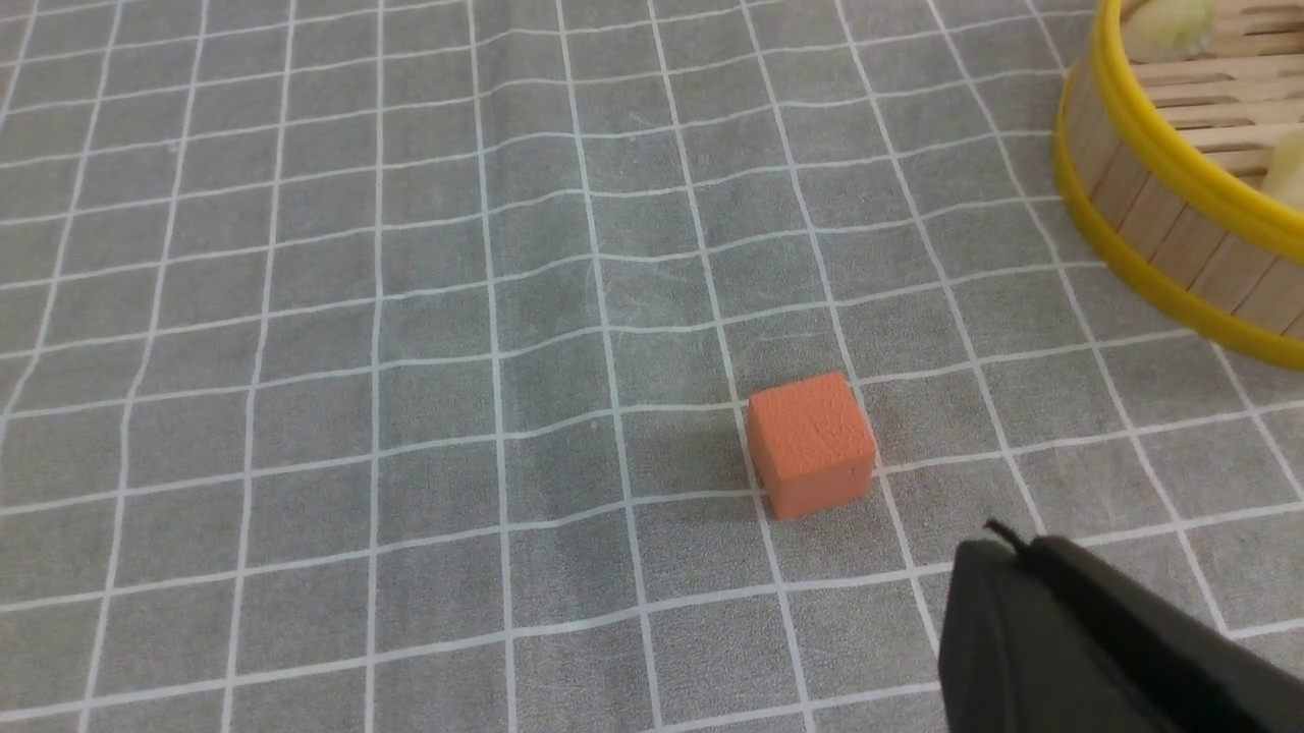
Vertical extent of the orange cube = 33 mm
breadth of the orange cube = 42 mm
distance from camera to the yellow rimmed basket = 340 mm
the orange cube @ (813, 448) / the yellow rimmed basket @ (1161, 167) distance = 169 mm
